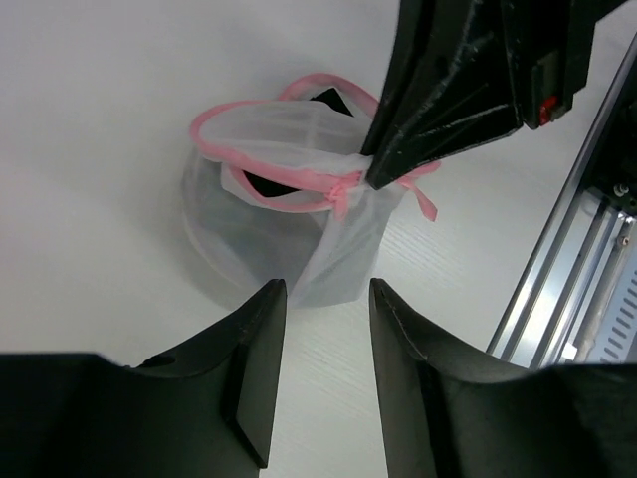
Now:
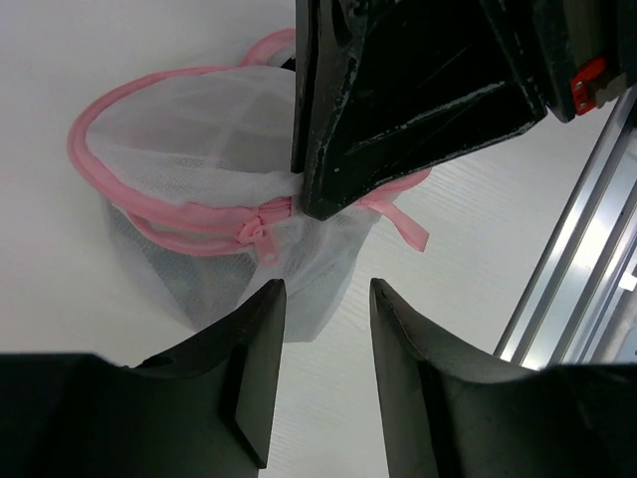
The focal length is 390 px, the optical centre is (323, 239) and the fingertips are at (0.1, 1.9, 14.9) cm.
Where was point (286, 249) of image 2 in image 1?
[348, 212]
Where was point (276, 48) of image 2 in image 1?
[305, 87]
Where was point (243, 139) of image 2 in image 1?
[324, 138]
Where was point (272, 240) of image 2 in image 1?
[345, 201]
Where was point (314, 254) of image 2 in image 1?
[357, 223]
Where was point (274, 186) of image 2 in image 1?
[354, 163]
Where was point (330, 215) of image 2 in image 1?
[383, 186]
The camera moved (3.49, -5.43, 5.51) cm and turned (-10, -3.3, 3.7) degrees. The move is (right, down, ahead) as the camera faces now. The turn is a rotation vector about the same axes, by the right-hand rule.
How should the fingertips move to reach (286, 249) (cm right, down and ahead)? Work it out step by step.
Same point in image 1: (348, 212)
Lens distortion: small
Without the rotation = (348, 212) rotated by (10, 3.3, -3.7) degrees = (368, 139)
Parallax in y = 139 - 249 = -110 px
Pixels from centre = 139 - 239 = -100 px
Depth = (focal length × move down - pixels from centre × move ahead) / parallax = (390 × (-5.43) - (-100) × 5.51) / (-110) = (-2117.7 - (-551)) / (-110) = -1566.7 / (-110) = 14.2 cm
Right of the camera = (x - centre x) × depth / focal length = (286 - 323) × 14.2 / 390 = -1.3 cm
Down from the camera = (y - centre y) × depth / focal length = (249 - 239) × 14.2 / 390 = 0.4 cm
Offset = (right, down, depth) - fingertips = (-1.3, 0.4, 14.2) - (0.1, 1.9, 14.9) = (-1.4, -1.5, -0.7) cm
Between the fingers? maybe
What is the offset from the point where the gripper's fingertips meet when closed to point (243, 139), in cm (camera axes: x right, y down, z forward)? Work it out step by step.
Same point in image 1: (324, 138)
Lens distortion: small
Without the rotation = (324, 138) rotated by (10, 3.3, -3.7) degrees = (338, 60)
Parallax in x = 338 - 243 = 95 px
Pixels from centre = 338 - 323 = 15 px
Depth = (focal length × move right - pixels from centre × move ahead) / parallax = (390 × 3.49 - 15 × 5.51) / 95 = (1361.1 - 82.65) / 95 = 1278.45 / 95 = 13.5 cm
Right of the camera = (x - centre x) × depth / focal length = (243 - 323) × 13.5 / 390 = -2.8 cm
Down from the camera = (y - centre y) × depth / focal length = (139 - 239) × 13.5 / 390 = -3.5 cm
Offset = (right, down, depth) - fingertips = (-2.8, -3.5, 13.5) - (0.1, 1.9, 14.9) = (-2.9, -5.4, -1.4) cm
Between the fingers? no
